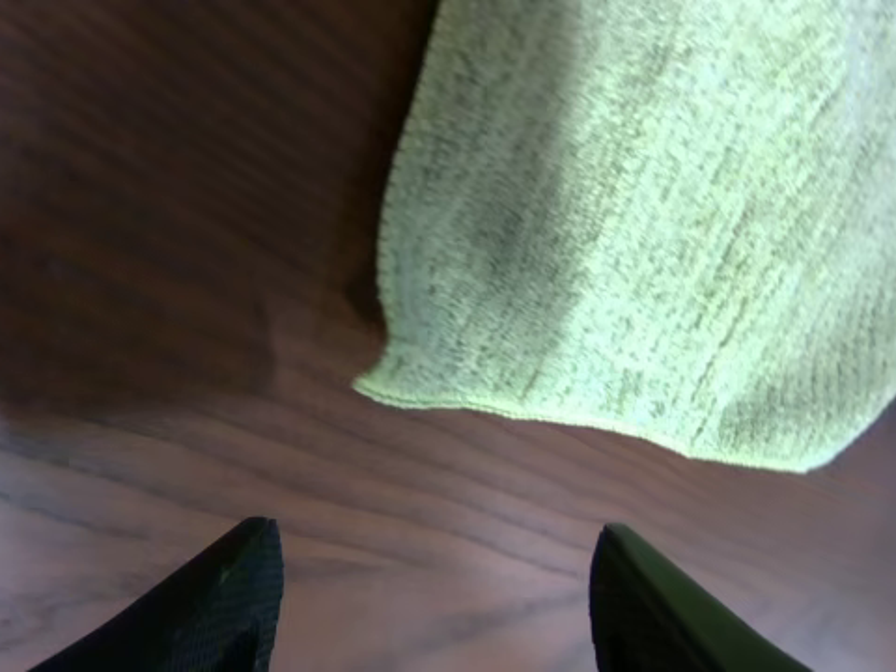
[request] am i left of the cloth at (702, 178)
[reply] Yes
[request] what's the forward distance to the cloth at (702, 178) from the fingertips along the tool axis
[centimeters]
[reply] Roughly 9.9 cm
